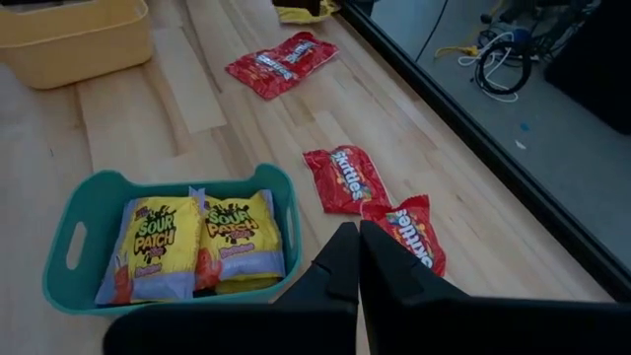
1. Sweeping the red packet located at column 349, row 185 away from the yellow candy packet located at column 240, row 255 means moving it which way in the image, left or right?
Right
2. To slide the yellow candy packet located at column 240, row 255 away from the red packet located at column 349, row 185, which way should I push it, left or right, from the camera's view?
Left
3. Sorting detections by x descending, would the teal tray located at column 100, row 197 come after or before an object sitting exactly at the image centre?
After
